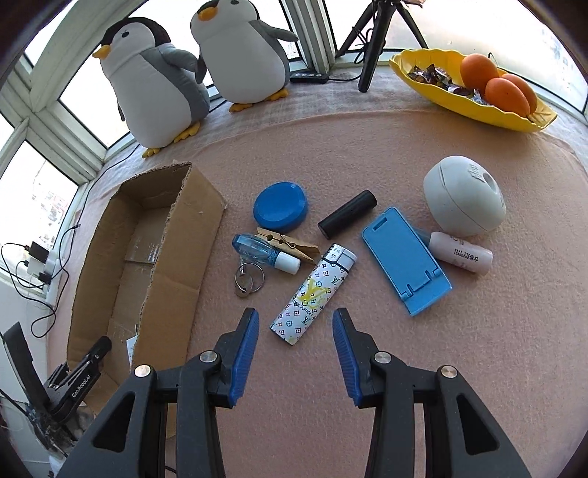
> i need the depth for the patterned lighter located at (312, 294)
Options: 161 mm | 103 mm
161 mm
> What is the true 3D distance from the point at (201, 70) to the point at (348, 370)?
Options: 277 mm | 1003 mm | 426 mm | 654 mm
426 mm
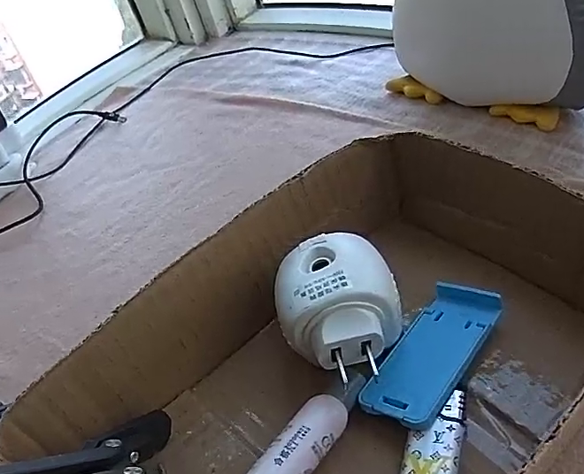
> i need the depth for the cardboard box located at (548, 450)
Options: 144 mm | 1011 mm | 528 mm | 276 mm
144 mm
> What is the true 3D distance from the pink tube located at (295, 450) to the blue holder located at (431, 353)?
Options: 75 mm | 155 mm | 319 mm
75 mm
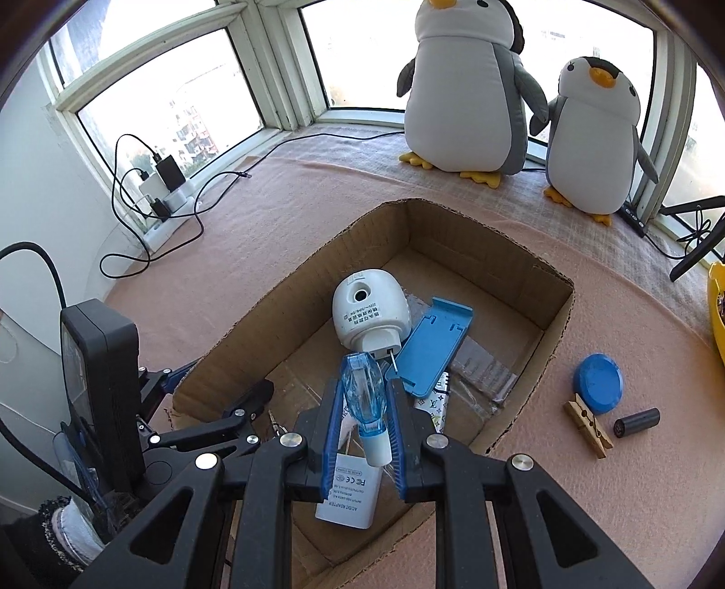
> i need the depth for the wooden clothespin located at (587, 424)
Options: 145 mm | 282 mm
145 mm
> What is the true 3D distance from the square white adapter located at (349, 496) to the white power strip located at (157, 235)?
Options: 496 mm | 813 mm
496 mm
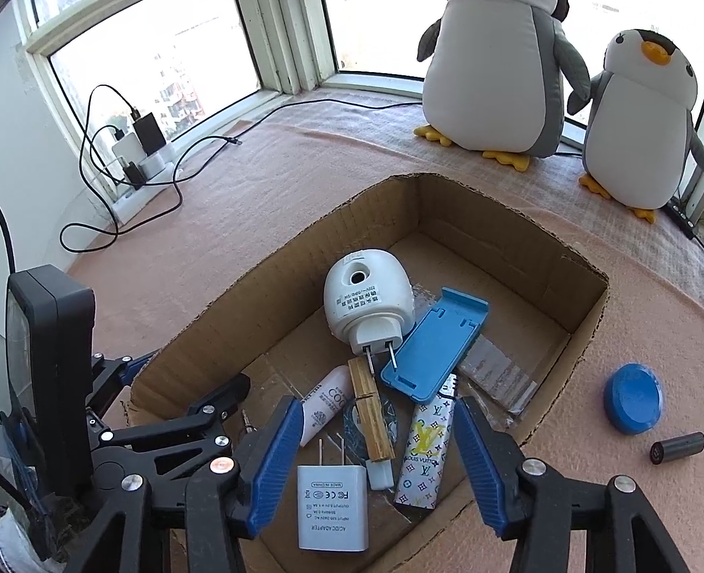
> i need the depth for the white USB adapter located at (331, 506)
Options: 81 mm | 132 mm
132 mm
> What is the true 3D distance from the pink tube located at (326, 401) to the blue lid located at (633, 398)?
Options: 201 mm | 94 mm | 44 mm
201 mm
